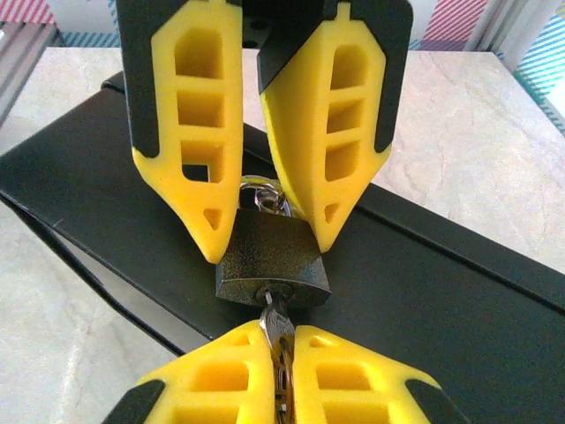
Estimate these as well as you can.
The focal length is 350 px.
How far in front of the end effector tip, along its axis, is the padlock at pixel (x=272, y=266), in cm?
Still 0.9 centimeters.

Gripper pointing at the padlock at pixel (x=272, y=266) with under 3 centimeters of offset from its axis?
Yes

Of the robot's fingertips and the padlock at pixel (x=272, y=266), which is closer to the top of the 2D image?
The padlock at pixel (x=272, y=266) is closer to the top edge than the robot's fingertips.

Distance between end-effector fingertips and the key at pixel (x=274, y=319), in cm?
About 1.1 centimeters straight-line.

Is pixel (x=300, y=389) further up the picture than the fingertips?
No.

